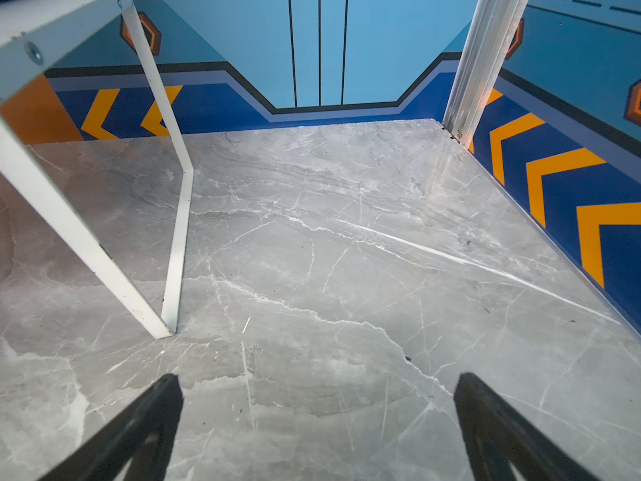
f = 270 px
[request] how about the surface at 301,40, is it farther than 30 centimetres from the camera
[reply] Yep
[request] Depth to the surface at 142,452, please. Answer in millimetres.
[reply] Around 77 millimetres
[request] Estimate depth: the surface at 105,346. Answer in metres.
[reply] Around 0.191 metres
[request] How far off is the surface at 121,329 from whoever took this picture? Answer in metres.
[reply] Around 0.200 metres
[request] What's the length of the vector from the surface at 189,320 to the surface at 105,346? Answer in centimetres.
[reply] Around 5.6 centimetres
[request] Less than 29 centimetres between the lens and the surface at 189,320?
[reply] Yep
